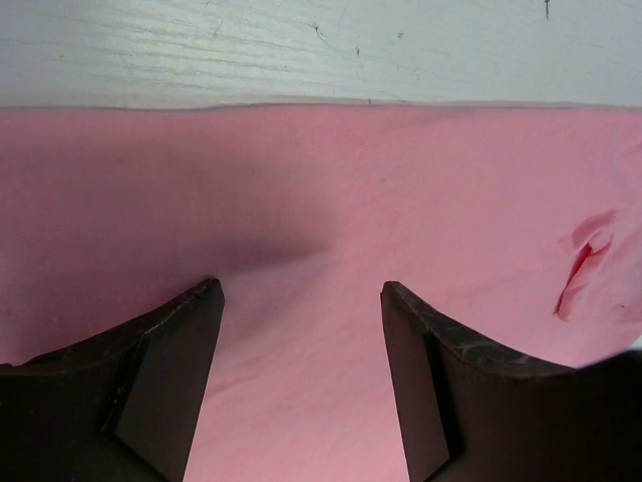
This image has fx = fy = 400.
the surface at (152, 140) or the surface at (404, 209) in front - The surface at (152, 140).
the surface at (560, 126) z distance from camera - 22.6 centimetres.
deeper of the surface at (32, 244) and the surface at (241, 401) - The surface at (241, 401).
